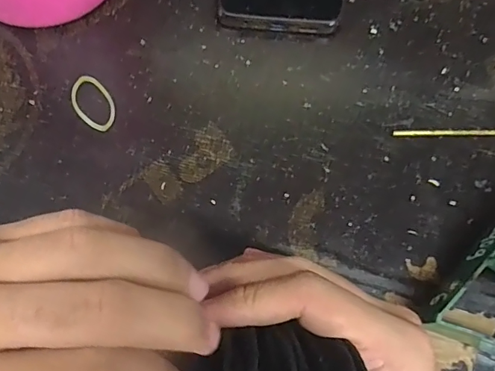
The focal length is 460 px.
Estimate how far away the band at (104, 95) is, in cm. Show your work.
Edge pixels: (93, 76), (93, 130)
Actual size: about 3.1 cm
Size in the image = 130 - 76 = 54 px
Distance from the camera = focal length * actual size / size in the image = 460 * 3.1 / 54 = 26.4 cm
